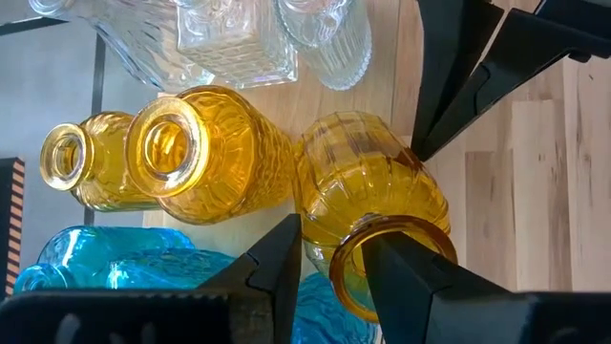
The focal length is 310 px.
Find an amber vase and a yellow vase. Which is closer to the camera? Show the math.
Amber vase: at (368, 192), depth ≈ 10.0 cm
Yellow vase: at (208, 158), depth ≈ 13.1 cm
Comparison: 10.0 < 13.1
Closer: amber vase
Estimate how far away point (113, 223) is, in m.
1.546
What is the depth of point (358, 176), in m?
0.101
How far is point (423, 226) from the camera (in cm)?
9.7
